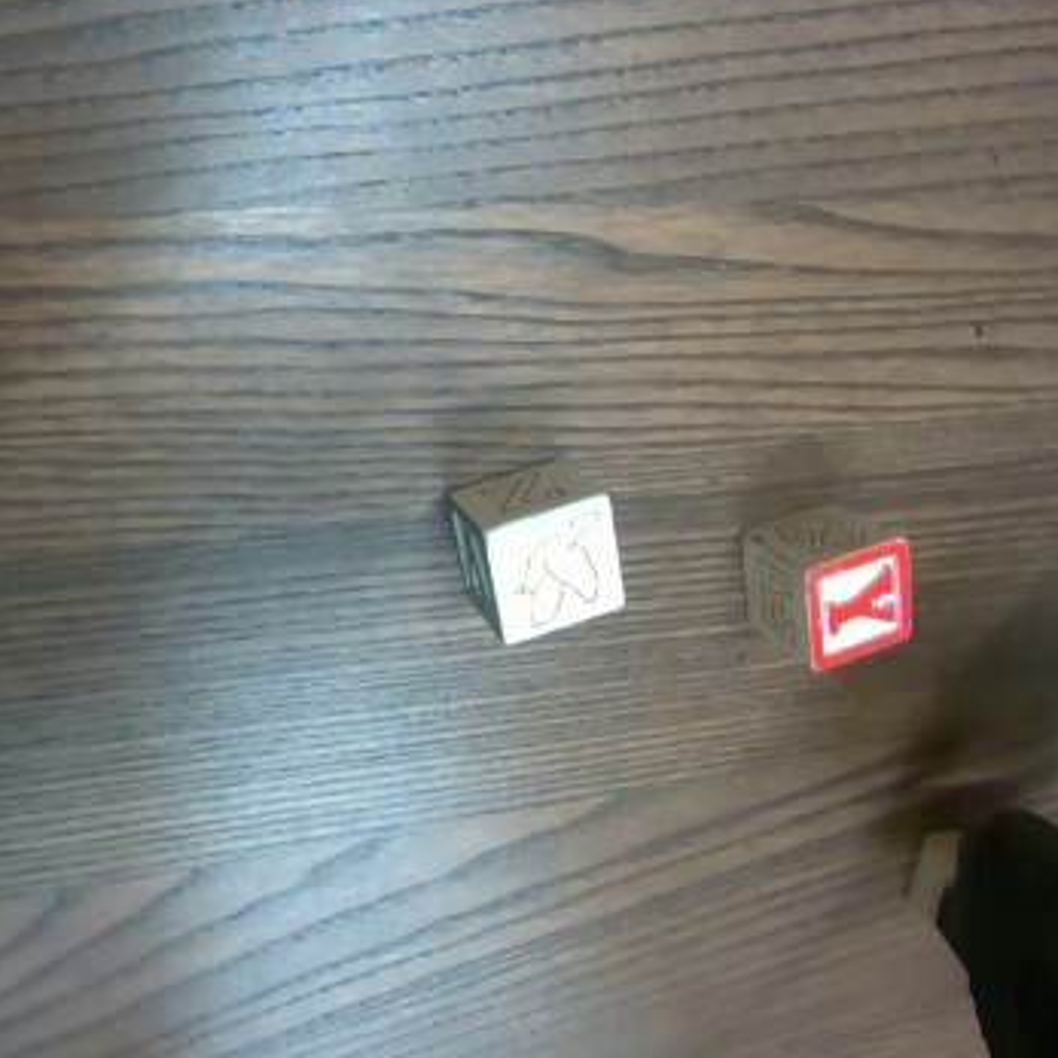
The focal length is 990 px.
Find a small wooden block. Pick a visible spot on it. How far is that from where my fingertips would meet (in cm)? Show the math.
Where the fingertips would meet: at (427, 862), depth ≈ 9.5 cm
Small wooden block: at (830, 568), depth ≈ 24.4 cm
Forward = object depth - fingertip depth = 24.4 - 9.5 = 14.9 cm
Right of the fingertips ≈ 9.8 cm
Down from the fingertips ≈ -2.0 cm
Straight-line distance = √(forward² + right² + down²) = √(14.9² + 9.8² + (-2.0)²) = 17.9 cm
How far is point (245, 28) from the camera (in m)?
0.202
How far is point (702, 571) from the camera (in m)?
0.272
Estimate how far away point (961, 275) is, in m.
0.265
